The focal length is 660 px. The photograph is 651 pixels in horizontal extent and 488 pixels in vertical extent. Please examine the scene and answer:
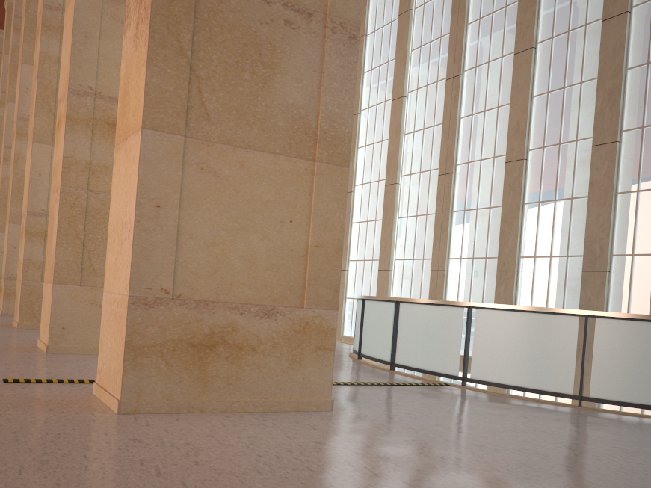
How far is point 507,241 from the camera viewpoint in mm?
21305

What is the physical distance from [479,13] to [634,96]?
7655 mm

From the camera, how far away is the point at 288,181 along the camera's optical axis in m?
9.22

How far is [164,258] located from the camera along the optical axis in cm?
826

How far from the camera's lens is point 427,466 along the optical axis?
655 centimetres

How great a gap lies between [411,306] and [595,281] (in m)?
6.24

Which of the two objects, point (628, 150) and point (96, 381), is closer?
point (96, 381)

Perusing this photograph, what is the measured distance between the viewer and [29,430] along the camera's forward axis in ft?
21.8

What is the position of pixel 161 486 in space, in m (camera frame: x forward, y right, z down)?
(5.12, -1.31, 1.94)

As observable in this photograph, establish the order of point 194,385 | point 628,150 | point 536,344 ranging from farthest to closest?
point 628,150 → point 536,344 → point 194,385

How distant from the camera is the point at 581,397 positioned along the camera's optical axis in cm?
1197

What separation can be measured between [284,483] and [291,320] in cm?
375

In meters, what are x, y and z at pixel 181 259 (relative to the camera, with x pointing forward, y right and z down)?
(8.40, -1.84, 0.20)

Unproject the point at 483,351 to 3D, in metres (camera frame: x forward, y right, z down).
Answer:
(13.34, 3.19, 2.18)

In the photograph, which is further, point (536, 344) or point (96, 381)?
point (536, 344)

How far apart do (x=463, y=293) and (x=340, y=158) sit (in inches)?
568

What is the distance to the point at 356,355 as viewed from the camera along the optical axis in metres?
19.2

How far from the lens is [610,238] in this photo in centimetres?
1814

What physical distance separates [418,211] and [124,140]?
17888 millimetres

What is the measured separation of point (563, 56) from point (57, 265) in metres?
15.6

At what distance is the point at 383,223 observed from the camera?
1080 inches

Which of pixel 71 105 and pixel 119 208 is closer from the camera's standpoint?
pixel 119 208

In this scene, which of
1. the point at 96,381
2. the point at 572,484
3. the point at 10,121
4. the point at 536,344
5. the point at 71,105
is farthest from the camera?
the point at 10,121
